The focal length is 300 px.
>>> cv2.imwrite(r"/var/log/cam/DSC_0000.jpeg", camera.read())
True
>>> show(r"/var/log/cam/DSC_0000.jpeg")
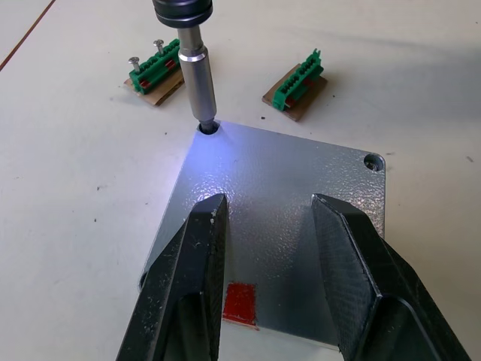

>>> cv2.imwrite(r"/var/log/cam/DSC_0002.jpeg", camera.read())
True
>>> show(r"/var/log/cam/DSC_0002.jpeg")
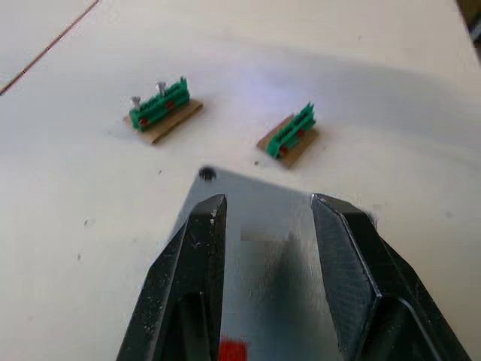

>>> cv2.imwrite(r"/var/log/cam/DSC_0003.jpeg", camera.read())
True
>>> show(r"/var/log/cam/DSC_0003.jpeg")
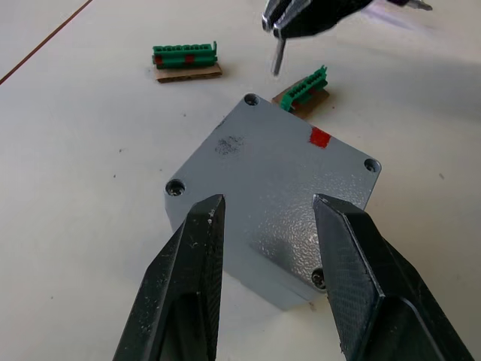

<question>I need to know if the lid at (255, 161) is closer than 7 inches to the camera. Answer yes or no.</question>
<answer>Yes.</answer>
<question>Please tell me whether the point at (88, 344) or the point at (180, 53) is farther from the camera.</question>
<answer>point at (180, 53)</answer>
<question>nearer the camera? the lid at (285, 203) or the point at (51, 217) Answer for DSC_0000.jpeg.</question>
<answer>lid at (285, 203)</answer>
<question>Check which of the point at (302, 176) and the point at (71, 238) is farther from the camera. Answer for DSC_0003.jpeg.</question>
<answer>point at (71, 238)</answer>
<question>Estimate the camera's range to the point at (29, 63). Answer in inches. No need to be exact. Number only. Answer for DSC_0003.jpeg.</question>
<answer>9</answer>
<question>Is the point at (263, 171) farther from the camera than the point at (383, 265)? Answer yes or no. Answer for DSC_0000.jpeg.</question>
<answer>Yes.</answer>
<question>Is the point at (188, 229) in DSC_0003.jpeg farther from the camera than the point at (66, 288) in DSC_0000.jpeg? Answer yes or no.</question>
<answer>No.</answer>
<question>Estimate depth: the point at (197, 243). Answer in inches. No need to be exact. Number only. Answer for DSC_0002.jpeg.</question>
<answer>3</answer>
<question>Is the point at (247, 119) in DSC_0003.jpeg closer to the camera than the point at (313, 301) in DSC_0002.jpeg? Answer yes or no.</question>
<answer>No.</answer>
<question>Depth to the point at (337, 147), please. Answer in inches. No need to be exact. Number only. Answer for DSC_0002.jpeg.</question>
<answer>9</answer>
